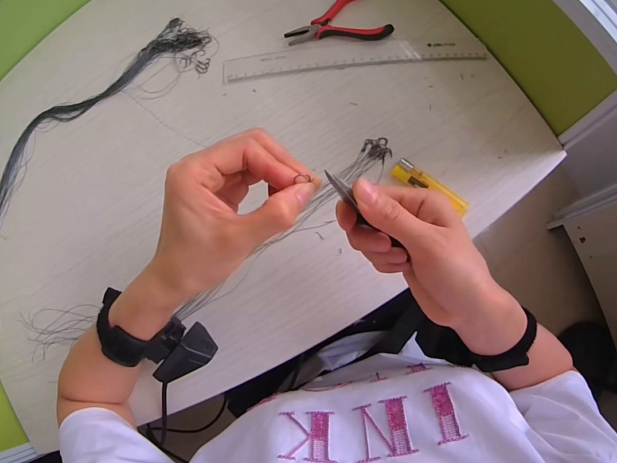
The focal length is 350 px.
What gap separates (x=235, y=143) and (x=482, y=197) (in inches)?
9.85

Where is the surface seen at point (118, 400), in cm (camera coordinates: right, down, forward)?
(-17.8, 17.0, 27.8)

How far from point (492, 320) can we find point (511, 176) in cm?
17.8

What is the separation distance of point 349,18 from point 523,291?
44.36 inches

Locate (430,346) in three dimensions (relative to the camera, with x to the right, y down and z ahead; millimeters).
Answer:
(111, 107, 299)

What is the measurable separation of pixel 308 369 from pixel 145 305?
0.929 feet

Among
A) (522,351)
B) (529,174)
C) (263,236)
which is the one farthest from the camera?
(529,174)

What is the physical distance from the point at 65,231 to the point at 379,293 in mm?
360

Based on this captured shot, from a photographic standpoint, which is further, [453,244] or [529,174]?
[529,174]

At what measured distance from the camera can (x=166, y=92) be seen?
0.361 meters

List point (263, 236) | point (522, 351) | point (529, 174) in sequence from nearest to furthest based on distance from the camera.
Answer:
point (263, 236)
point (522, 351)
point (529, 174)

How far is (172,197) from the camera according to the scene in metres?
0.187

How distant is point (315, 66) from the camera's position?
1.154 feet

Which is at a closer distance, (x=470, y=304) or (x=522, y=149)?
(x=470, y=304)

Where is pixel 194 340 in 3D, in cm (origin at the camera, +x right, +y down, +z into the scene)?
(-9.0, 9.0, 26.4)

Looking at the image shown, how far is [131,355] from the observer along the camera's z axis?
0.781 ft

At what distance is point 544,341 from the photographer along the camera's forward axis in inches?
10.56

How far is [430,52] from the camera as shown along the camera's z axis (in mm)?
340

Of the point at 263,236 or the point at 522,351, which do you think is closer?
the point at 263,236

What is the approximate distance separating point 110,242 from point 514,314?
0.388 meters

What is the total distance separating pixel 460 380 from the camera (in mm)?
239

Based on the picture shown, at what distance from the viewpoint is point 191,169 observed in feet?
0.603

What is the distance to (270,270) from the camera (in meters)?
0.328
